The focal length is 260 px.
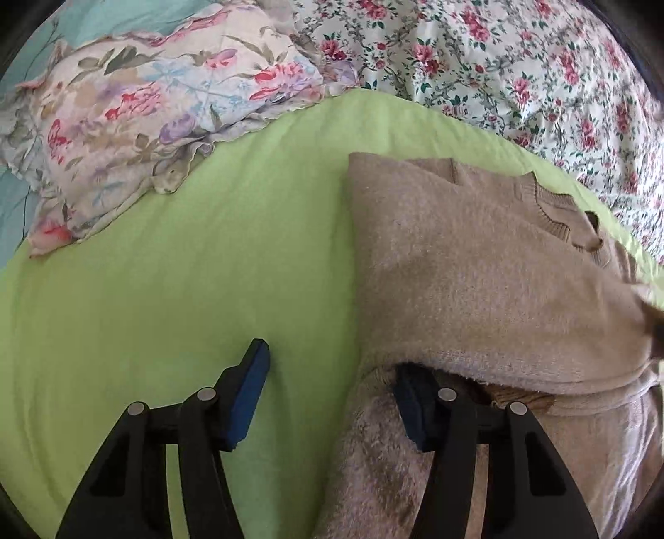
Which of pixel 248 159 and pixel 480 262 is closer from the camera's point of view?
pixel 480 262

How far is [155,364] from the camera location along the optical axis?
11.7cm

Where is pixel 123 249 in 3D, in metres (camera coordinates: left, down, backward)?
(0.166, -0.025, -0.160)

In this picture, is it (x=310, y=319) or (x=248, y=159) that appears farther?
(x=248, y=159)

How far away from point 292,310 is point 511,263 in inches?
5.13

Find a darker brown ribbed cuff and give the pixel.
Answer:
(539, 401)

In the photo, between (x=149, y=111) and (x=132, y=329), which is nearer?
(x=132, y=329)

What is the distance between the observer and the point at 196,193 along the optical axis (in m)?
0.19

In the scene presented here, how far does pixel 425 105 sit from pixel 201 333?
41.3cm

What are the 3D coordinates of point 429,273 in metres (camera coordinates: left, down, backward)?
(-0.050, -0.004, -0.118)

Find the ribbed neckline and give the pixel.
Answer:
(560,216)

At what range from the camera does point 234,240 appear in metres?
0.17

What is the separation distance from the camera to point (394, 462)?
8.7 cm

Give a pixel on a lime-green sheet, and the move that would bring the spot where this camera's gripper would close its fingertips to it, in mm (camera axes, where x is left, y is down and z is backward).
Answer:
(166, 290), offset (104, -28, -13)

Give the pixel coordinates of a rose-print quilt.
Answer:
(519, 75)

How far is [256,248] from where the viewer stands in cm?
16.4

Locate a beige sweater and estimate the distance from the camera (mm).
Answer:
[477, 282], 112 mm

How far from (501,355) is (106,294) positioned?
240 millimetres

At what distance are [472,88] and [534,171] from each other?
5.85 inches

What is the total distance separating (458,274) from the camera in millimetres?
115

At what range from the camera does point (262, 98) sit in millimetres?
238

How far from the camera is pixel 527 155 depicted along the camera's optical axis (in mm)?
259

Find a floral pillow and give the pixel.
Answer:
[137,108]
